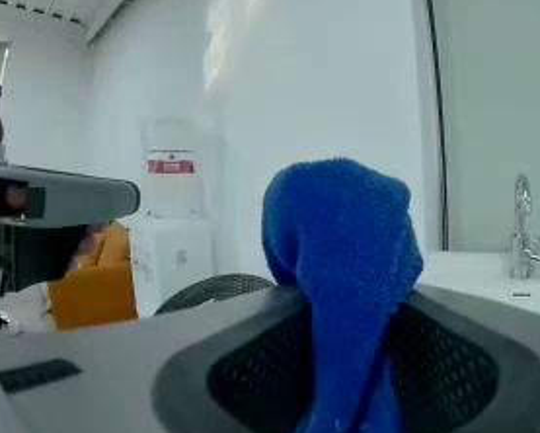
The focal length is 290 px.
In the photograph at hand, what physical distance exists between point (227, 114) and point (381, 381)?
139.7 centimetres

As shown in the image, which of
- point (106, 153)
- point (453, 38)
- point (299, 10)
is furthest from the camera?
point (106, 153)

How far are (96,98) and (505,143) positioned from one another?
374.4cm

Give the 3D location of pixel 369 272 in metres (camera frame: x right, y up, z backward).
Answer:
(0.028, -0.017, -0.083)

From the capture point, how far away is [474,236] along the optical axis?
2.625 feet

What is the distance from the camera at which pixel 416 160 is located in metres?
0.76

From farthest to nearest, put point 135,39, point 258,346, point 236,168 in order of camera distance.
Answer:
1. point 135,39
2. point 236,168
3. point 258,346

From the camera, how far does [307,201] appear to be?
9.0cm

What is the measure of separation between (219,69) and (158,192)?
2.150 ft

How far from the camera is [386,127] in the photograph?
80.9cm

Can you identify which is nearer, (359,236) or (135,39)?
(359,236)

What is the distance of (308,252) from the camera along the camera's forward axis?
0.09 meters

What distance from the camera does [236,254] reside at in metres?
1.40

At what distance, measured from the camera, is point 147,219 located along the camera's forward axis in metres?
1.40

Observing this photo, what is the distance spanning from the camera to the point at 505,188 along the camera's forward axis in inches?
27.72

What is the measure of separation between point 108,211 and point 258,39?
1214 millimetres

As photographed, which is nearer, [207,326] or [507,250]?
[207,326]

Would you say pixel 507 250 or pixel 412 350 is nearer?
pixel 412 350

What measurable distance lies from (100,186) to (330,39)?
0.97 metres

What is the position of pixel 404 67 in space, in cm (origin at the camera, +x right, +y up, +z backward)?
(39.0, 44.2, -73.7)

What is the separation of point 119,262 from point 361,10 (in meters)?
1.85

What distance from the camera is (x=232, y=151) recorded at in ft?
4.41

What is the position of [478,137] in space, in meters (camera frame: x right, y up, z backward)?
(0.640, 0.223, -0.736)
